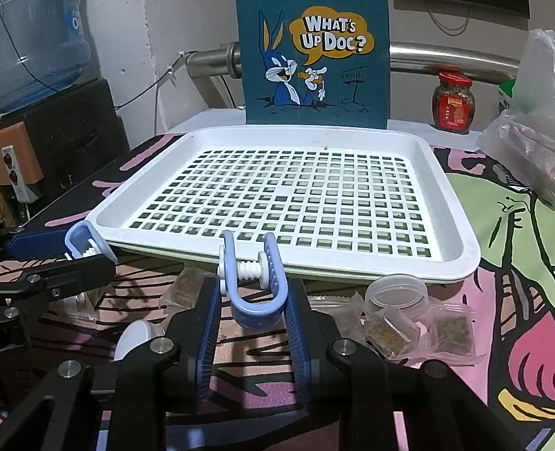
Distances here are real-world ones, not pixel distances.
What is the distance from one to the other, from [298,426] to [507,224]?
260 mm

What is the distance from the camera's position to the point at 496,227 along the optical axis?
0.797ft

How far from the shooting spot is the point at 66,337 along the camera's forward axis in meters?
0.17

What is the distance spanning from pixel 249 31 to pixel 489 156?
43.2cm

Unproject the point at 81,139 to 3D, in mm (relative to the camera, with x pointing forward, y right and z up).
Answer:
(462, -354, 154)

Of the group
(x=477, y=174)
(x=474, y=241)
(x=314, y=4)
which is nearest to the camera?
(x=474, y=241)

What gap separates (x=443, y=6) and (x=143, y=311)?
1713mm

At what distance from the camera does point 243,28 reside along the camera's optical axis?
17.64 inches

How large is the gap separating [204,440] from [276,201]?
21.2 cm

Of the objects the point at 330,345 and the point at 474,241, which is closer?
the point at 330,345

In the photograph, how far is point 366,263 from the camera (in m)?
0.18

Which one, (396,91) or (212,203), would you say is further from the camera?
(396,91)

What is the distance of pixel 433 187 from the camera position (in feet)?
0.86

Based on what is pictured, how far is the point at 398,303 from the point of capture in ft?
0.52

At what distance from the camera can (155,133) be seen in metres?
0.59

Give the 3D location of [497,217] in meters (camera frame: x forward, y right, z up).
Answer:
(0.256, 0.224, 0.004)

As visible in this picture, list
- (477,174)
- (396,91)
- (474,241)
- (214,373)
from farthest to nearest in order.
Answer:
(396,91), (477,174), (474,241), (214,373)

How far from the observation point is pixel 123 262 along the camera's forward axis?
0.24 meters

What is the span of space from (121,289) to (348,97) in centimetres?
43.6

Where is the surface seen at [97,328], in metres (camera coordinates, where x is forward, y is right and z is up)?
(0.183, -0.125, -0.075)

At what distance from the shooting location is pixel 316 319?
9.4cm

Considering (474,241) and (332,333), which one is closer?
(332,333)
